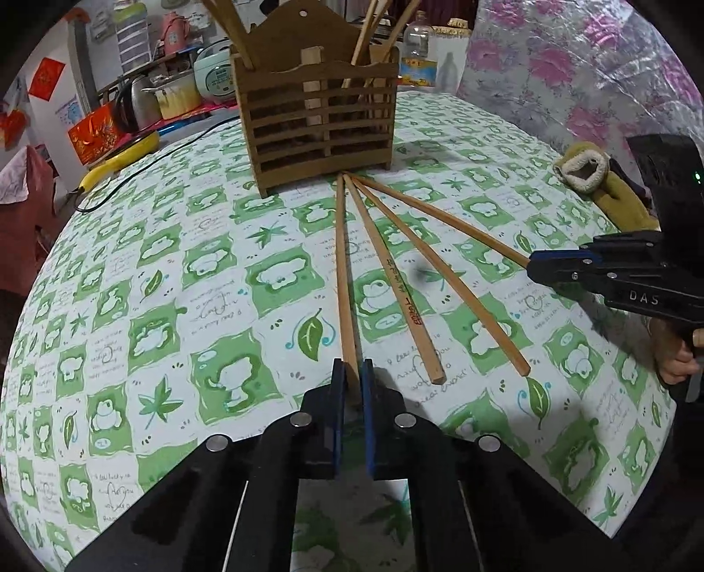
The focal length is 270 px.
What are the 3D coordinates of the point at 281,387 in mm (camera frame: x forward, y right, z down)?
(123, -34, 42)

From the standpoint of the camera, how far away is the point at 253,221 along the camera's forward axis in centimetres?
20.3

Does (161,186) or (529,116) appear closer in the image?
(161,186)

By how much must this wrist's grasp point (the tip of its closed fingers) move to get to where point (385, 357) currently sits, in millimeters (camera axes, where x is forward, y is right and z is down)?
(4, 16, -6)

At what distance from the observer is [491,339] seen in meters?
0.139

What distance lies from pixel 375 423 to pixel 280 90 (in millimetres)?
232

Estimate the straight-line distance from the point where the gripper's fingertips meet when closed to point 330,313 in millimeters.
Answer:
36

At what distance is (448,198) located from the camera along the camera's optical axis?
0.227 metres

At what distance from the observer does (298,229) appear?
7.71 inches

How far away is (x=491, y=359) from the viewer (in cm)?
13.2

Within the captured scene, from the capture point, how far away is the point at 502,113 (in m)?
0.531

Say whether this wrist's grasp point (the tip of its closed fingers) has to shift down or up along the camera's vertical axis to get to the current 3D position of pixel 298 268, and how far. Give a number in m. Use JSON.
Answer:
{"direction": "up", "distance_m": 0.055}

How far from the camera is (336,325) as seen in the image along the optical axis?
14.5cm

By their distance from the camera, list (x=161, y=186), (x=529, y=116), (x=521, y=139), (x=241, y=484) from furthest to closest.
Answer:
1. (x=529, y=116)
2. (x=521, y=139)
3. (x=161, y=186)
4. (x=241, y=484)

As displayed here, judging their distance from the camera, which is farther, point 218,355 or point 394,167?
point 394,167

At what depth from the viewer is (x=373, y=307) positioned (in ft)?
0.501

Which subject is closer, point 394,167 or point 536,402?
point 536,402

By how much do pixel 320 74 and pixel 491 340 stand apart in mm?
234

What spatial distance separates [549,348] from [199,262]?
0.245 m

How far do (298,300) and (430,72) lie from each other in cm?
82.2

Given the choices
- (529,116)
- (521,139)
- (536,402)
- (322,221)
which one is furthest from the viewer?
(529,116)

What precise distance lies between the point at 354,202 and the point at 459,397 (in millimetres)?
170

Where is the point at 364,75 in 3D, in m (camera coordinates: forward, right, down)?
(0.176, 0.010, -0.196)

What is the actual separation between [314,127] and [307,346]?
0.611 ft

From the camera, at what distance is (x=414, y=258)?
17.7 cm

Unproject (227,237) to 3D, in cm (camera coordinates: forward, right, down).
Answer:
(19.1, -9.8, -4.9)

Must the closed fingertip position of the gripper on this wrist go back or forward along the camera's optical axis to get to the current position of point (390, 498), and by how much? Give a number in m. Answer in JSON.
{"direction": "back", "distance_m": 0.040}
